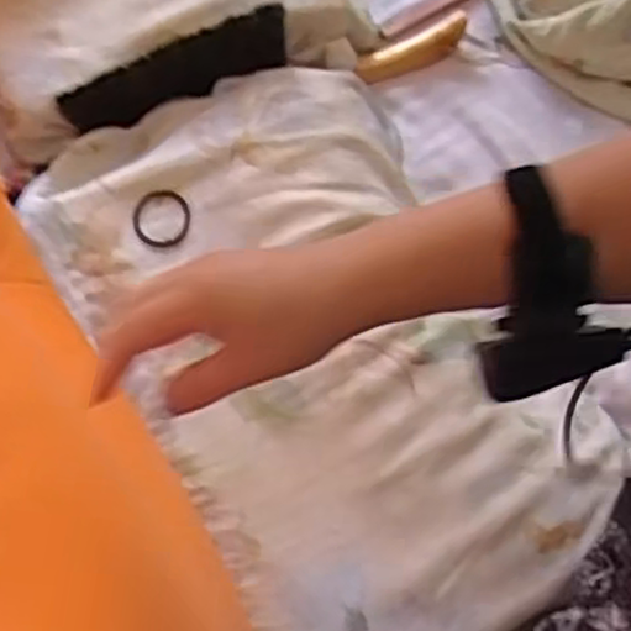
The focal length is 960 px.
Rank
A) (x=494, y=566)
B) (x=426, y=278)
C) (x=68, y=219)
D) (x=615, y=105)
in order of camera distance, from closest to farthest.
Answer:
(x=426, y=278) → (x=494, y=566) → (x=68, y=219) → (x=615, y=105)

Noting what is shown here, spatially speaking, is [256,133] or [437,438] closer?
[437,438]

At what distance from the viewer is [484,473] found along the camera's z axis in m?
0.773

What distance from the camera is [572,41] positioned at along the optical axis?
0.968 m

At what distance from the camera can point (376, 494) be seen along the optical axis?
77.1 cm

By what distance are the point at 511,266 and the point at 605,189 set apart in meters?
0.052

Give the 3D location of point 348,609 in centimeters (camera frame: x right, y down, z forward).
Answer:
(2.6, 23.1, 75.1)

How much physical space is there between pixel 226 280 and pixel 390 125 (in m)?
0.588

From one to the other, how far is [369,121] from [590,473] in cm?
39.0

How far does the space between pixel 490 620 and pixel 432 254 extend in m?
0.424

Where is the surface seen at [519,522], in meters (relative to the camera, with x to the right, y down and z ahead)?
(0.163, 0.166, 0.761)

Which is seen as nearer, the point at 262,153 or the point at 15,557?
the point at 15,557

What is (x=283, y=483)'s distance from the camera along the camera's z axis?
78.4 centimetres

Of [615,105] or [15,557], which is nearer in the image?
[15,557]

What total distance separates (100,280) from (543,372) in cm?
50.3

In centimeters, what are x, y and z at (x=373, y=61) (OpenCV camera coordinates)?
(6.0, -26.2, 99.6)

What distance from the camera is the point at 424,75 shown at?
1.002m

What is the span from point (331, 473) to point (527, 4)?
53.2 cm

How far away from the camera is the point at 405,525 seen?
0.762m

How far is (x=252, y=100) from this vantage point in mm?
900

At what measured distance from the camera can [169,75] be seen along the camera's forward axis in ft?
3.019

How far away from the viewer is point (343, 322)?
43.3 cm

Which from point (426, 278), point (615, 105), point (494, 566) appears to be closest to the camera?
point (426, 278)
